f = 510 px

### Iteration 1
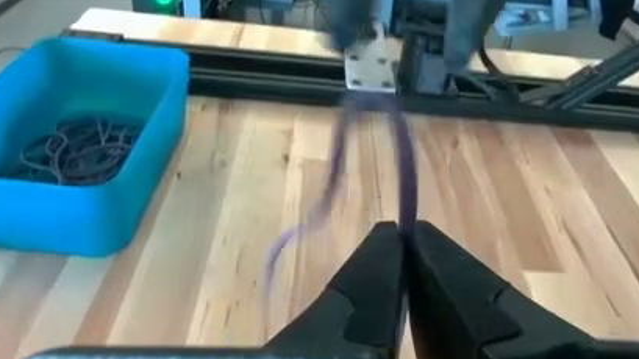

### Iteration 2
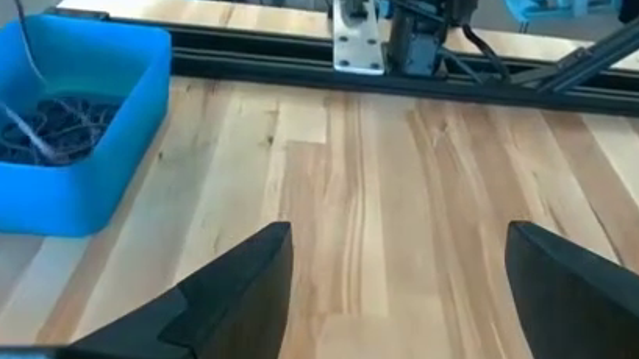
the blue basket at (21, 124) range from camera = 40.5 cm.
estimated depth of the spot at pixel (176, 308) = 6.9 cm.
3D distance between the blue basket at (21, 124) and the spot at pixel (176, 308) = 40.1 cm.
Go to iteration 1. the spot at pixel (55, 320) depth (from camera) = 30.7 cm.
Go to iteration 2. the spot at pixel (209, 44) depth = 53.1 cm.
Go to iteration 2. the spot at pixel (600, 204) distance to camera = 40.4 cm.
